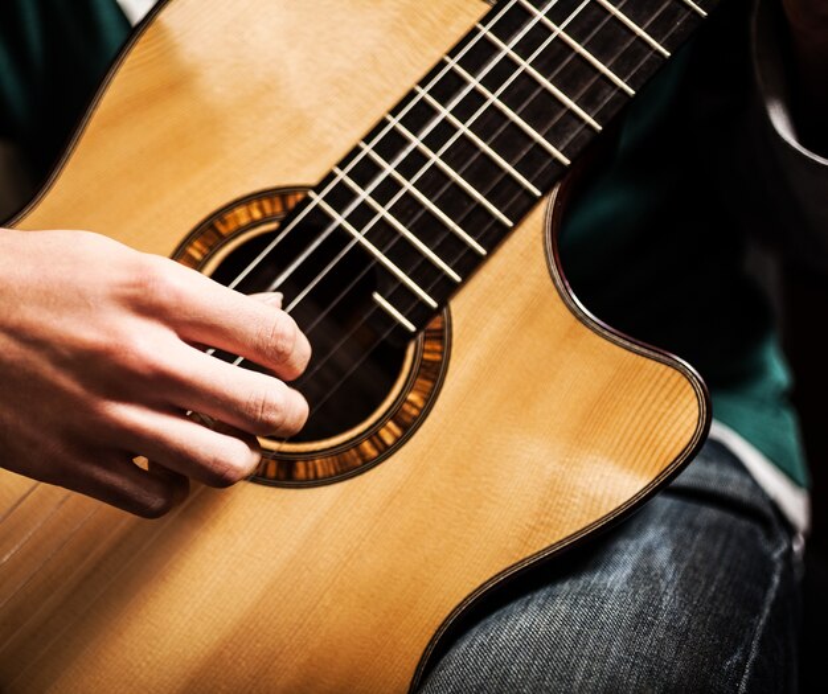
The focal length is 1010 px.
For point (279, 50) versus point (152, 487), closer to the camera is point (152, 487).
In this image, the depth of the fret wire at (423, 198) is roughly 35.2cm.
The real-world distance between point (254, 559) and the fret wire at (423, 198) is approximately 13.6cm.
